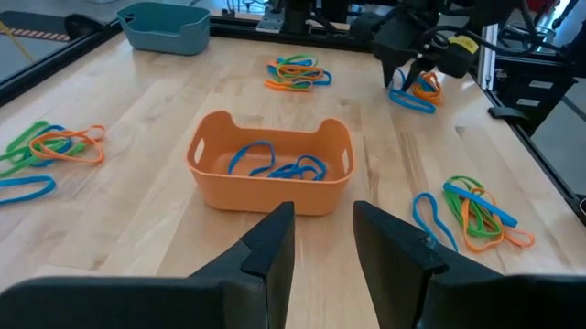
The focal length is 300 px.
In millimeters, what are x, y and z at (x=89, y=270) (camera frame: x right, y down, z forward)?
(-168, 85, 240)

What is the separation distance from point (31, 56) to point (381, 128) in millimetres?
2976

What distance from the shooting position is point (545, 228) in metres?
0.307

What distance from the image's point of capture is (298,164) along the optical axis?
0.338 m

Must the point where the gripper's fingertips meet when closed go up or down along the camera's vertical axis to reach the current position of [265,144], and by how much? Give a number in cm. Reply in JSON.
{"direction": "up", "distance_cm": 4.5}

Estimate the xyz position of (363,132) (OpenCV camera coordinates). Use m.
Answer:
(0.093, -0.047, 0.410)

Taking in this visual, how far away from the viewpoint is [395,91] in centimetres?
49.7

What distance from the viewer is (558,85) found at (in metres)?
0.619

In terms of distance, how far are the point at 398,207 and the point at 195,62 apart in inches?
16.85

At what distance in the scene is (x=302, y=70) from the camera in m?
0.505

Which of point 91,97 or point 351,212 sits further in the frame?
point 91,97

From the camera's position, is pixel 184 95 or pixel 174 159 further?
pixel 184 95

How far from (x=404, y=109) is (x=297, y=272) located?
0.326 m

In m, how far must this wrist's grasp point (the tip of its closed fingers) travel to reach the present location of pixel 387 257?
0.037

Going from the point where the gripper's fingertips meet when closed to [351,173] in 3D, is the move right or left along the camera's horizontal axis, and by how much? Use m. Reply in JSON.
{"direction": "right", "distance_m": 0.039}

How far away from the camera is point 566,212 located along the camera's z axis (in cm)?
32.5

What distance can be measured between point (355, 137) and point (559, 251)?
24.4 cm

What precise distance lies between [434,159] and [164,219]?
1.061 feet

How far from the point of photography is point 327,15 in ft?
2.672

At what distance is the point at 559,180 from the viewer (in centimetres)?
36.6

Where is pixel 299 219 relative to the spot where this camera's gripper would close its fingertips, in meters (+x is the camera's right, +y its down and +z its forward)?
(-0.006, 0.033, 0.184)

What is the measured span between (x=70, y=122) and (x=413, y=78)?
498mm

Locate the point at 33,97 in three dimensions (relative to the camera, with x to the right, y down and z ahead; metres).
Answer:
(-0.370, -0.099, 0.415)

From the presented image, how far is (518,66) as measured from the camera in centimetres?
60.2

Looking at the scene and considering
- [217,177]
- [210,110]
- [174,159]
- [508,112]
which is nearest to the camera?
[217,177]

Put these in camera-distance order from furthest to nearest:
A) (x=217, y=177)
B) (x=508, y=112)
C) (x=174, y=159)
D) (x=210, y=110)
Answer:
(x=508, y=112) > (x=210, y=110) > (x=174, y=159) > (x=217, y=177)

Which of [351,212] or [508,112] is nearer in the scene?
[351,212]
